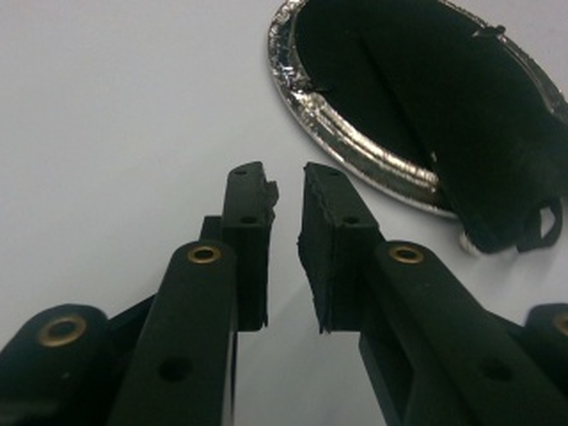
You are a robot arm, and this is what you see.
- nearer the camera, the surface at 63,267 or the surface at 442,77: the surface at 63,267
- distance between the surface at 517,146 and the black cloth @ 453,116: 1 in
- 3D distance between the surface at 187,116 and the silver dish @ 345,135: 3 in
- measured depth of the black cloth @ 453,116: 7 in
